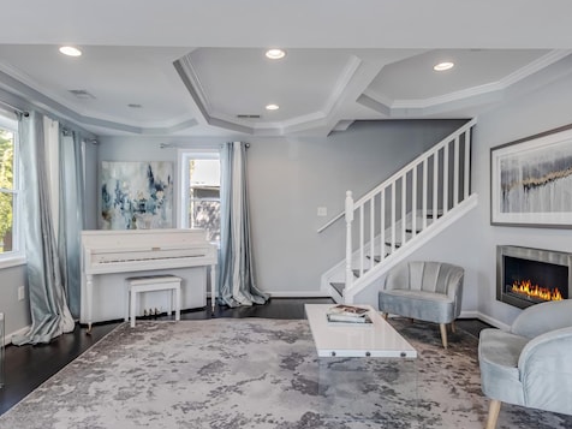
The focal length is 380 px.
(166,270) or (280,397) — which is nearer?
(280,397)

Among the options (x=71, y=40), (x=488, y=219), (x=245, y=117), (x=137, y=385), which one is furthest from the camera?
(x=245, y=117)

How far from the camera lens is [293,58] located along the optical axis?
303cm

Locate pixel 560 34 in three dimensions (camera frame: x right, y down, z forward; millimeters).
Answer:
(1462, -958, 2049)

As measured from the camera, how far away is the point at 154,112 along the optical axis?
183 inches

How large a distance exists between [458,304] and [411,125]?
279 cm

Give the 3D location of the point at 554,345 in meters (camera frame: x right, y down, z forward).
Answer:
(1.32, 0.64, 1.85)

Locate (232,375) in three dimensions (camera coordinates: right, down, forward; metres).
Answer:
(-0.39, 1.17, 2.73)

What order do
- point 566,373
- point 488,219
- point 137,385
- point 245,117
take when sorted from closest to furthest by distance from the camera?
point 566,373 → point 137,385 → point 488,219 → point 245,117

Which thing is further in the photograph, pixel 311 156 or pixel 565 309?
pixel 311 156

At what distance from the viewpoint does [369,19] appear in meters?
1.94

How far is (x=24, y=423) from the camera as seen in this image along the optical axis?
2.06 metres

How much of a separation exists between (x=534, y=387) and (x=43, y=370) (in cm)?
323

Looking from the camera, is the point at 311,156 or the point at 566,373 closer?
the point at 566,373

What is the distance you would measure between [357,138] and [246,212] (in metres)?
1.86

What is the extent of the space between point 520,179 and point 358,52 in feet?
6.89

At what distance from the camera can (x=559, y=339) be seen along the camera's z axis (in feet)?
6.03

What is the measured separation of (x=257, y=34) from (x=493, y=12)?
1.18 m

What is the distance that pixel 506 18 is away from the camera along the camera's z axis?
6.25 feet

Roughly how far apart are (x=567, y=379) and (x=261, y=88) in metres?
3.25

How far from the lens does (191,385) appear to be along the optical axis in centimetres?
257

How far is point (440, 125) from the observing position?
5.34 metres

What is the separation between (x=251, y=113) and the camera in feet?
15.4
